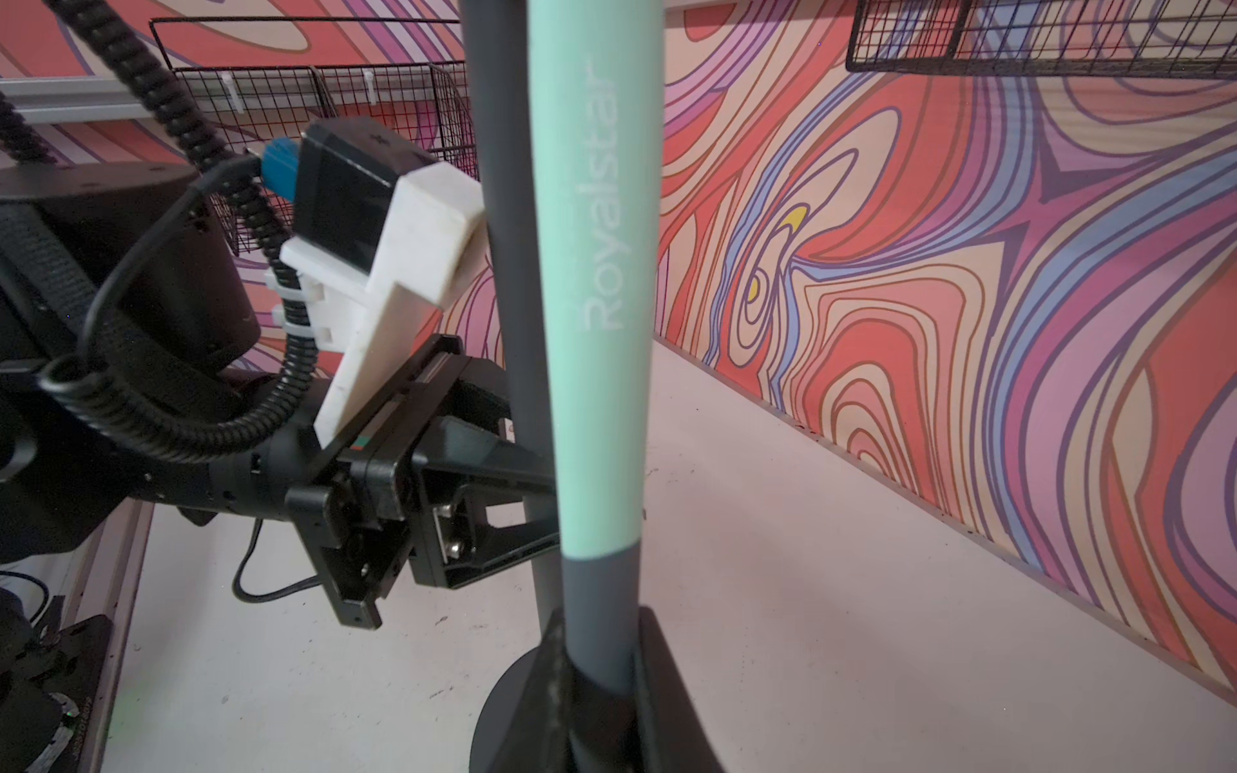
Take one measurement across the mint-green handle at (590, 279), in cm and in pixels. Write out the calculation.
Actual size ≈ 1.3 cm
Endpoints: (542, 279), (654, 279)
Size in pixels = 654 − 542 = 112 px
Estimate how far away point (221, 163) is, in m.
0.119
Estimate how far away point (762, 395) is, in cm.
66.5
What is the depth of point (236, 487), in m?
0.166
